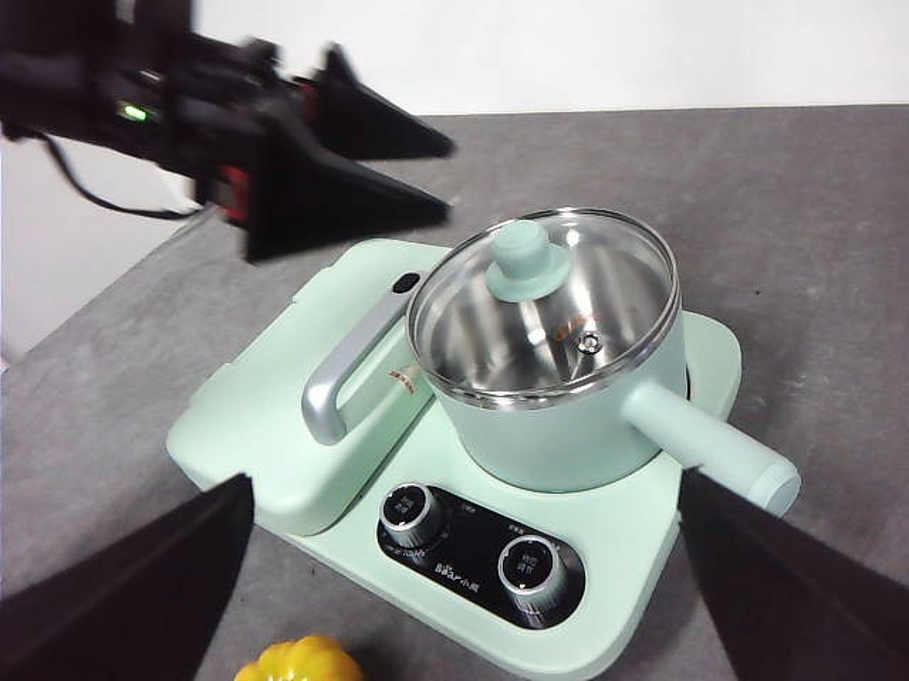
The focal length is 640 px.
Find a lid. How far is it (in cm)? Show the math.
Pixel: (550, 304)
Opposite edges: (417, 356), (673, 256)
Span in the image = √((673 - 417)² + (356 - 256)²) = 275 px
Actual span ≈ 15.1 cm
Depth = focal length × actual span / span in the image = 640 × 15.1 / 275 = 35.1 cm
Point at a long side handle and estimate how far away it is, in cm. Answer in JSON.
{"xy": [696, 439], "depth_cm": 29.9}
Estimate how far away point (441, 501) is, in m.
0.389
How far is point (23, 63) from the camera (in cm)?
25.8
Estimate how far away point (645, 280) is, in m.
0.359
